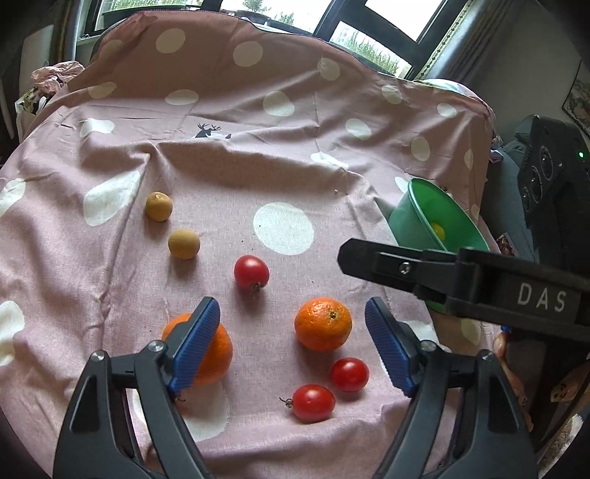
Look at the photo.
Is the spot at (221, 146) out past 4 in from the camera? yes
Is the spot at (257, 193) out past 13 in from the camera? no
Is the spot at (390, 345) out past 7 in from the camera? no
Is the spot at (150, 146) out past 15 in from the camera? no
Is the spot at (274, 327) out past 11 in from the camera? no
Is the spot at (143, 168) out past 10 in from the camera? no
